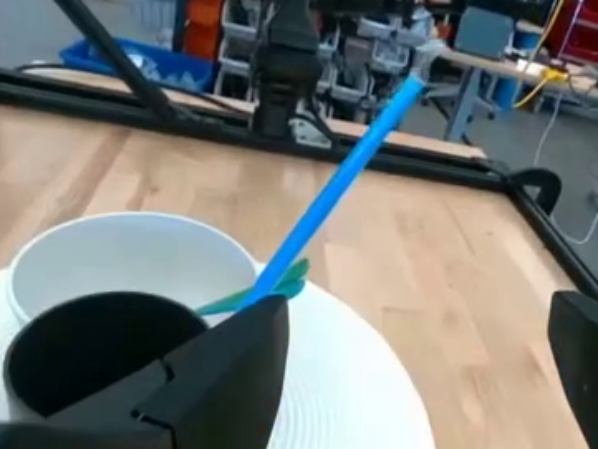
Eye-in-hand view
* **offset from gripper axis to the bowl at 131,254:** 0.181 metres to the left, 0.103 metres down
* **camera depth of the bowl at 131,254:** 0.387 metres
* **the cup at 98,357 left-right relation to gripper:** left
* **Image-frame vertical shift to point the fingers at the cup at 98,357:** down
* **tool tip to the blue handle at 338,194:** 0.087 metres
